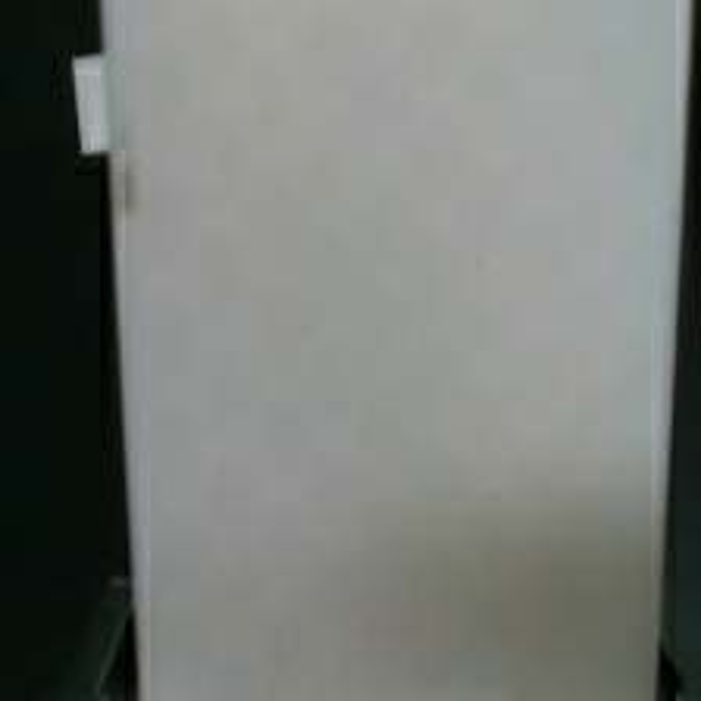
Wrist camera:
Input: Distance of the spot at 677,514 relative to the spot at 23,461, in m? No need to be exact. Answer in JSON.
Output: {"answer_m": 0.31}
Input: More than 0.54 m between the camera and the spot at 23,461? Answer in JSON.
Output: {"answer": false}
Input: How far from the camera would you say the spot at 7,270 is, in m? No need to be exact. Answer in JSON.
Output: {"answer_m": 0.23}
